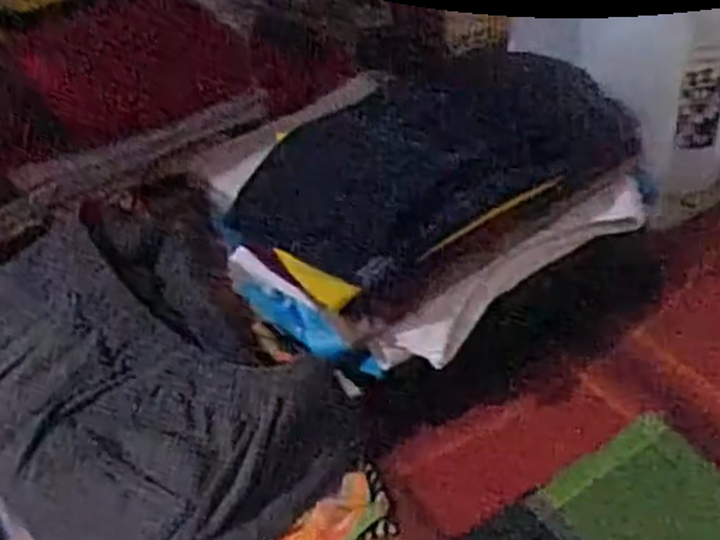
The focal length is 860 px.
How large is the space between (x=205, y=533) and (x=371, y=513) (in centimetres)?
10.3

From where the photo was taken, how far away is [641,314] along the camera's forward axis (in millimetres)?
668

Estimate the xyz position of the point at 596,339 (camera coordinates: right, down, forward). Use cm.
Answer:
(18.1, 5.4, 65.6)

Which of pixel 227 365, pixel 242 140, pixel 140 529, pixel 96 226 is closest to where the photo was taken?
pixel 140 529

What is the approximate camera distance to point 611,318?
664mm

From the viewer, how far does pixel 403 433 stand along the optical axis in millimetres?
597

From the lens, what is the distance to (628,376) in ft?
2.090

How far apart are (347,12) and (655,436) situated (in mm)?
590

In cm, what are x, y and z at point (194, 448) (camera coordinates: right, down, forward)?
(-10.6, 11.5, 56.0)

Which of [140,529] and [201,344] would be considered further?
[201,344]

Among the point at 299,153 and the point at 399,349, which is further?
the point at 299,153

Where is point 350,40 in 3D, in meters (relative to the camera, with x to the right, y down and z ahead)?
(-0.010, -0.238, 0.898)

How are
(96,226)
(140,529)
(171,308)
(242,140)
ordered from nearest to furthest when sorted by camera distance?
1. (140,529)
2. (171,308)
3. (96,226)
4. (242,140)

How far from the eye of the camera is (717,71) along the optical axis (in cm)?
72.3

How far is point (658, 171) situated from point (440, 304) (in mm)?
286

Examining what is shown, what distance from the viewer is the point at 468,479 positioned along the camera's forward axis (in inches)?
22.20

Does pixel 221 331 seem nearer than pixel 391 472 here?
No

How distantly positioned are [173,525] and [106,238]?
0.933ft

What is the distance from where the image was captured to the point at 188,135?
842 millimetres

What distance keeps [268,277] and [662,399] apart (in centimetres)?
29.9

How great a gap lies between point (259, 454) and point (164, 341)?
0.436 feet

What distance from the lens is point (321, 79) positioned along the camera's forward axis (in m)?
0.866

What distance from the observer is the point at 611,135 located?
2.023ft
